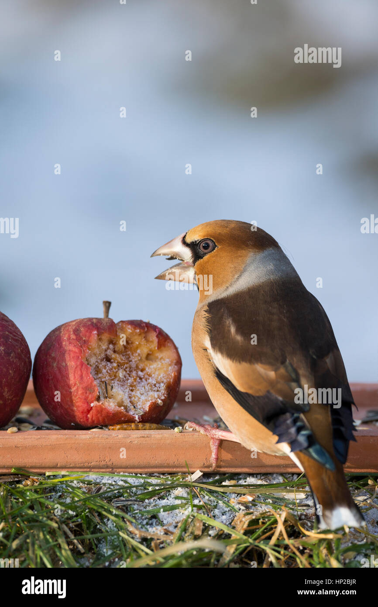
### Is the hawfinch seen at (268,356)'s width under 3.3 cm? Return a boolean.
False

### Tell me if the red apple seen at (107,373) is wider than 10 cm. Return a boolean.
False

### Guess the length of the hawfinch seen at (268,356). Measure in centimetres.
About 15.1 cm

